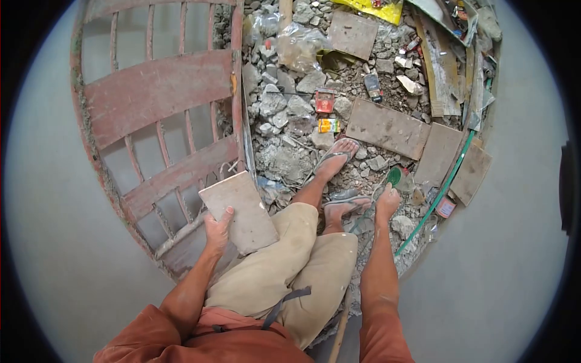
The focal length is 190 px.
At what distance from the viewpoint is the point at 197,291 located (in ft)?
1.087

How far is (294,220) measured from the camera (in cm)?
54.7

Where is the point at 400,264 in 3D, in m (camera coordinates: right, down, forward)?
(0.750, 0.520, 1.026)

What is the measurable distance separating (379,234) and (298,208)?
0.848 feet

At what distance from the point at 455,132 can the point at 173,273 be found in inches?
56.44

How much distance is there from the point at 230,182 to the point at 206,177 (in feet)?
1.385

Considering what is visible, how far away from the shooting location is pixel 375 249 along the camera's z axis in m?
0.431

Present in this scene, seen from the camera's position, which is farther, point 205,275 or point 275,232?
point 275,232

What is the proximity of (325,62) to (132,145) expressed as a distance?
73.2 cm

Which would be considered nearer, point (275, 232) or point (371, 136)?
point (275, 232)

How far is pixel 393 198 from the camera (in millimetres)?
505

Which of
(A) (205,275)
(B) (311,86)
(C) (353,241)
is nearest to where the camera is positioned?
(A) (205,275)

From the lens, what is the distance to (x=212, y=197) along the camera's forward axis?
0.390 m

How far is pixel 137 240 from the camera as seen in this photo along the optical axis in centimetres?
49.8

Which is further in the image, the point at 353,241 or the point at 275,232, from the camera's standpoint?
the point at 353,241

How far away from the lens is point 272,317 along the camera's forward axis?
36.1 cm

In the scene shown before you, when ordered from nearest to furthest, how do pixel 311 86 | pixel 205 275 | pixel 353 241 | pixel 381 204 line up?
pixel 205 275
pixel 381 204
pixel 353 241
pixel 311 86

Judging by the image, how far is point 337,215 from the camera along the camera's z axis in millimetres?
847

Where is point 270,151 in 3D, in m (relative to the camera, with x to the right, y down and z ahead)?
(-0.094, -0.181, 0.933)

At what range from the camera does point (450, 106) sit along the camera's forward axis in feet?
1.667

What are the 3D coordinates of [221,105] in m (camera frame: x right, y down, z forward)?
(-0.322, -0.391, 0.787)

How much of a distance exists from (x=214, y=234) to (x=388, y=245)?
0.439 metres

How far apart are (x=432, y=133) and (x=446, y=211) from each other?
0.396 meters
